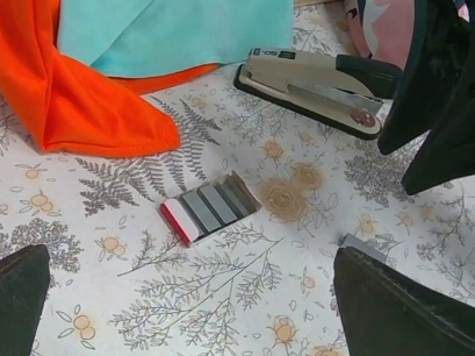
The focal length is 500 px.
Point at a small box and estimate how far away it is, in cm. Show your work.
Pixel: (216, 205)
Edge pixels: (199, 186), (220, 229)
Apparent span = √((220 - 199)² + (229 - 186)²) = 48 px
Actual span ≈ 3.9 cm
Distance = focal length · actual span / apparent span = 500 · 3.9 / 48 = 40.6 cm
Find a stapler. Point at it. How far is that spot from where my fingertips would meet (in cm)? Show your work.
Where the fingertips would meet: pixel (192, 257), depth ≈ 14.9 cm
Stapler: pixel (336, 89), depth ≈ 48.6 cm
Forward = object depth - fingertip depth = 48.6 - 14.9 = 33.7 cm
Right of the fingertips ≈ 13.5 cm
Down from the fingertips ≈ -12.0 cm
Straight-line distance = √(forward² + right² + down²) = √(33.7² + 13.5² + (-12.0)²) = 38.2 cm
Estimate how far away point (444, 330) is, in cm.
8.5
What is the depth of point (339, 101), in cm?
48.9
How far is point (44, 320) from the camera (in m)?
0.302
